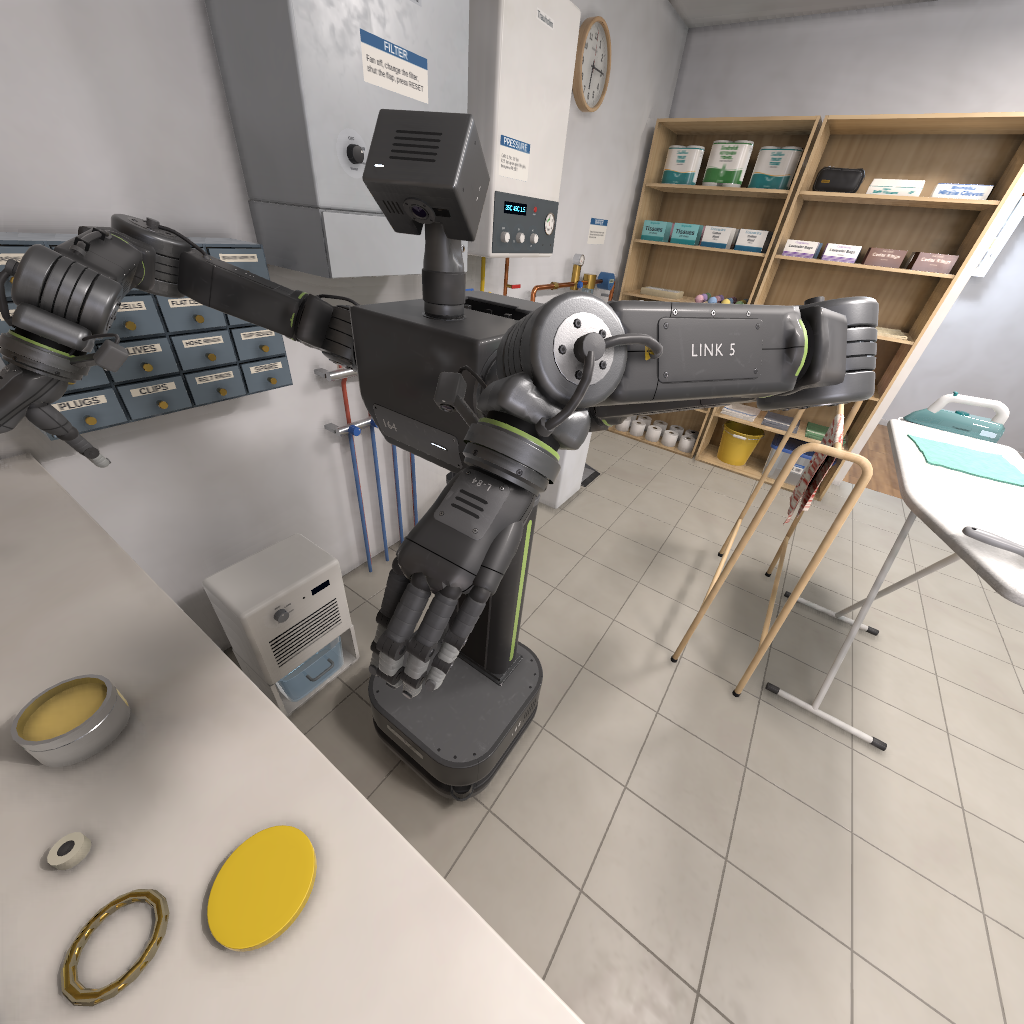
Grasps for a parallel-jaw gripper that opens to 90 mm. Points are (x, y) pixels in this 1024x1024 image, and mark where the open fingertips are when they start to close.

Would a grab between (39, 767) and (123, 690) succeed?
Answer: Yes

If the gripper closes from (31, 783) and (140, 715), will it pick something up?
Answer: No

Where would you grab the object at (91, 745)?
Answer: [[29, 762], [129, 694]]

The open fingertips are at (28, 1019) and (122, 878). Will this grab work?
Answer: No

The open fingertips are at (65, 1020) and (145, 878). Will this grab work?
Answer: Yes

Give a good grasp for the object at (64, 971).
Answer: [[78, 1021], [153, 878]]

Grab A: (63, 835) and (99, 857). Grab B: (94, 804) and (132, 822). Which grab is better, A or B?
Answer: A

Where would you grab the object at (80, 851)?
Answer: [[42, 884], [102, 825]]

